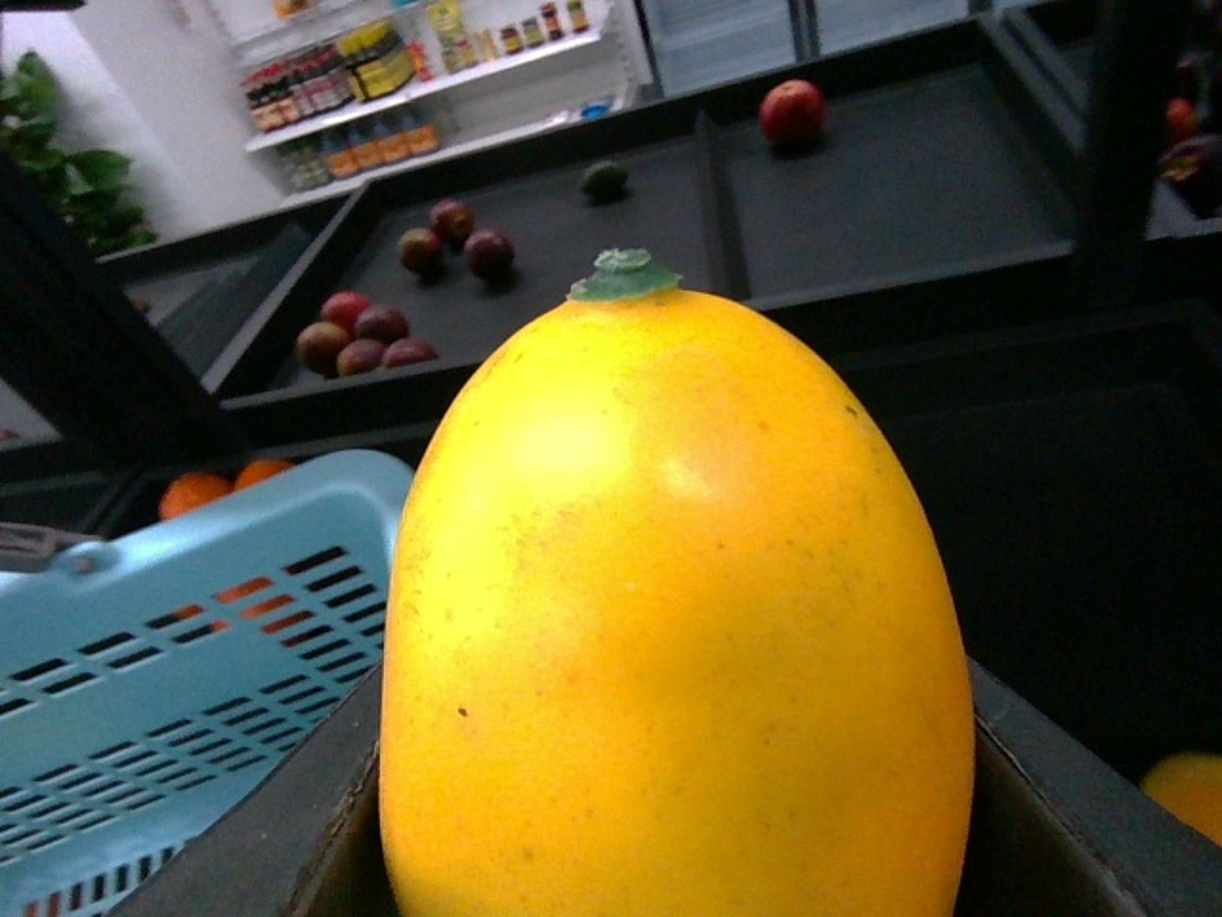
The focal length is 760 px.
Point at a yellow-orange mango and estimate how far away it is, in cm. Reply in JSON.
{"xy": [667, 591], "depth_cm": 6.1}
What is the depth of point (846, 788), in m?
0.06
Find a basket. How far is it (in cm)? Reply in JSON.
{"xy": [172, 669], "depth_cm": 31.4}
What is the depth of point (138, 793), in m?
0.37
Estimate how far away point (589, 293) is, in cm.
7.6
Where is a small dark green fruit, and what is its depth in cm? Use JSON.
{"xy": [602, 182], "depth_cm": 128.0}
